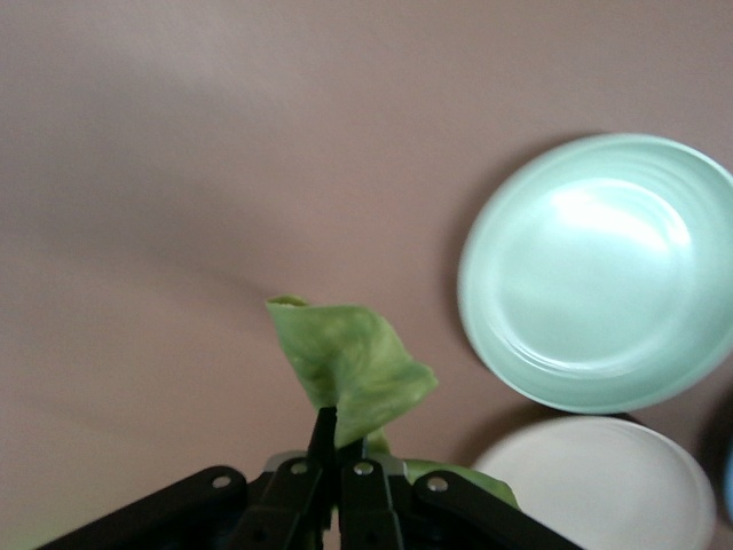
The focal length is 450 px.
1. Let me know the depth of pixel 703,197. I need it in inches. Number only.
11.4
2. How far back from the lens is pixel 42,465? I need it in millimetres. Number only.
406
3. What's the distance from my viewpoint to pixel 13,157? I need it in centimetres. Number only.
32.7
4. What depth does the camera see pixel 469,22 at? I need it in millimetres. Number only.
285
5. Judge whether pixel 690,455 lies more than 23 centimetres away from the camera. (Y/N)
Y.
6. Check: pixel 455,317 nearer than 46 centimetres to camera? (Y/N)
Y.
